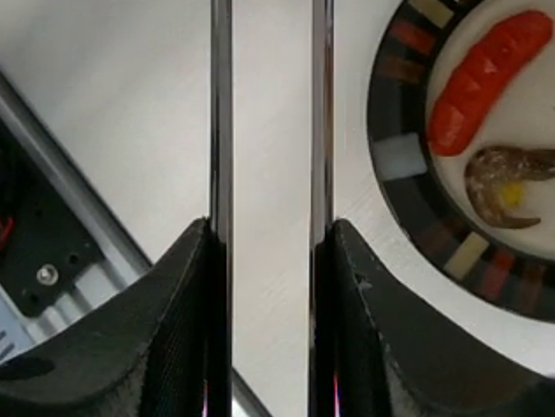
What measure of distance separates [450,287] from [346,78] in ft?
0.453

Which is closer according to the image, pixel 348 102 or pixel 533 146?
pixel 533 146

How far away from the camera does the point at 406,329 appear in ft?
0.293

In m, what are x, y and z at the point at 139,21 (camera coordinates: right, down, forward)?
(-0.092, -0.124, 0.450)

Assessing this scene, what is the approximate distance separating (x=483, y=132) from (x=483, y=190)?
0.108 ft

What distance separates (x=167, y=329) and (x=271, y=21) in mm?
362

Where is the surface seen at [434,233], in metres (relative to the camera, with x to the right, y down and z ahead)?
(0.088, 0.013, 0.385)

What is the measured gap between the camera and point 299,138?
426mm

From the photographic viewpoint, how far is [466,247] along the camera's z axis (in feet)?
1.260

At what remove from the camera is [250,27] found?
430 millimetres

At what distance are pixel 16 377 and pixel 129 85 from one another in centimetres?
40.3

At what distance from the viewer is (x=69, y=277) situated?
462mm

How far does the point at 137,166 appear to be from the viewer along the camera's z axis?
0.456 m

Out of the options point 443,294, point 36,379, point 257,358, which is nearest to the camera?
point 36,379

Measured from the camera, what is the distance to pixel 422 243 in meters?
0.384

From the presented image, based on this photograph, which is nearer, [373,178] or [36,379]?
[36,379]

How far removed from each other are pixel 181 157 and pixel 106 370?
0.380 metres

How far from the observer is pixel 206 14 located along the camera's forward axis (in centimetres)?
43.7

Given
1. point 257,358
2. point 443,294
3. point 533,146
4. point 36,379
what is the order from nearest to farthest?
point 36,379 < point 533,146 < point 443,294 < point 257,358

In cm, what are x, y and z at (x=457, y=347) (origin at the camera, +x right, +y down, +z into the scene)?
(2.1, 1.6, 8.3)

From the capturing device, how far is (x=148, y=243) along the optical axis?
18.00 inches

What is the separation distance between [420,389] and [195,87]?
394 mm

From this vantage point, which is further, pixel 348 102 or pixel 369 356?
pixel 348 102
